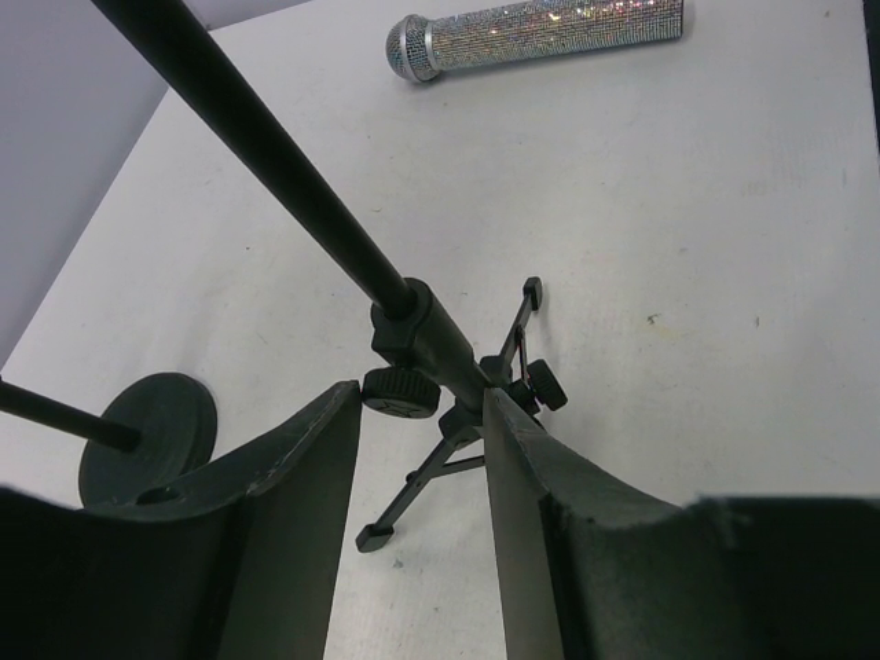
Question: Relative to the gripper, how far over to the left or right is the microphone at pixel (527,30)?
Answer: 67 mm right.

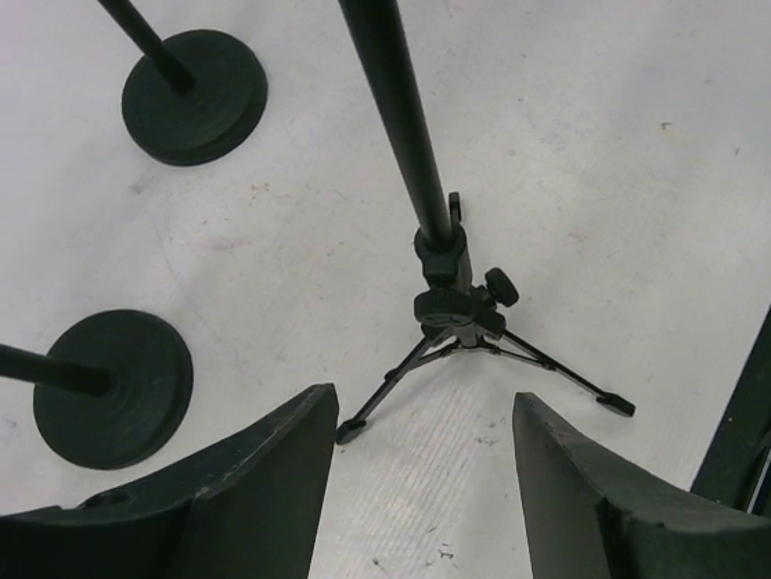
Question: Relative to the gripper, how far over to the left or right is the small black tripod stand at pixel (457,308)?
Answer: 10 mm right.

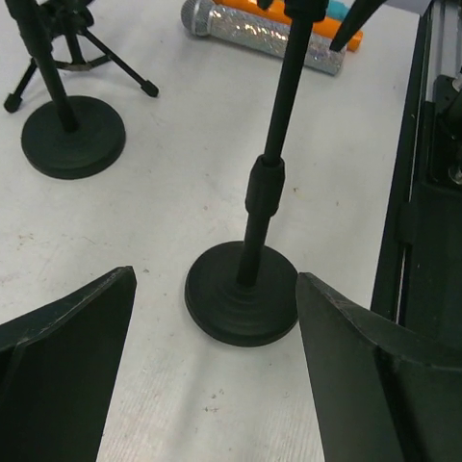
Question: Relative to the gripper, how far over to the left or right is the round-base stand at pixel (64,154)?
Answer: 175 mm left.

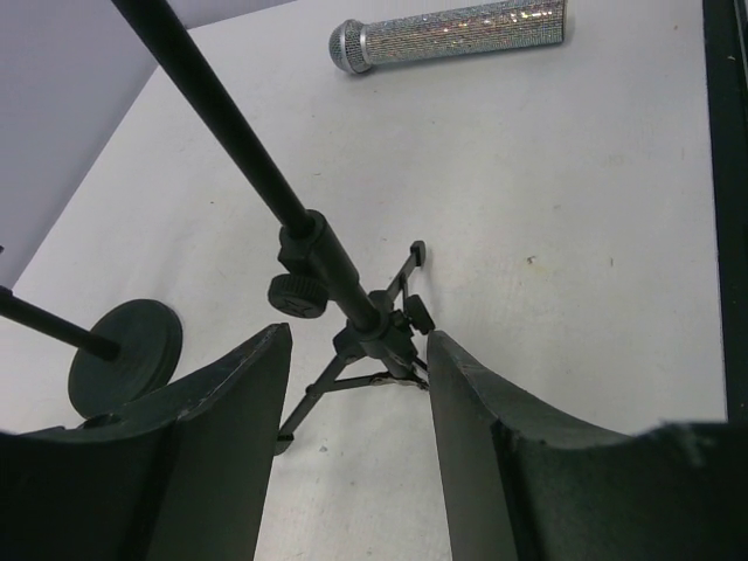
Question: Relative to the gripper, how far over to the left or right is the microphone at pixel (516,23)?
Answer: 126 mm right.

